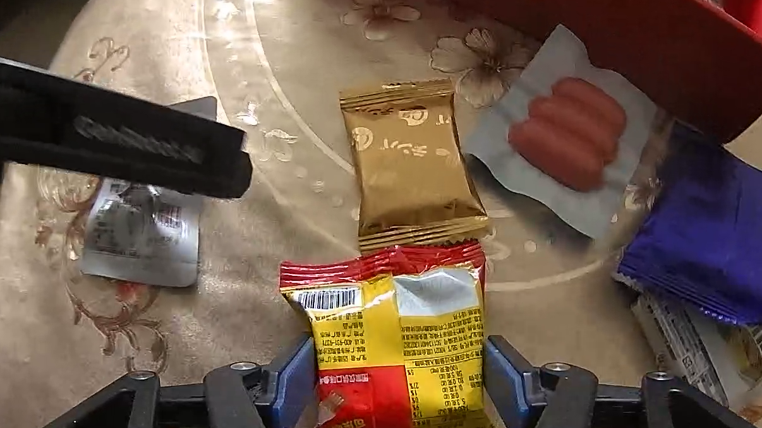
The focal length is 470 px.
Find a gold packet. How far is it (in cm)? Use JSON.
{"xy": [419, 196], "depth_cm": 17.7}
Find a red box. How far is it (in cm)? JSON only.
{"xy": [711, 64], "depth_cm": 16.2}
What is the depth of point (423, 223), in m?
0.177
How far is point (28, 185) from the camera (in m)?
0.192
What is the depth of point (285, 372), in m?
0.105
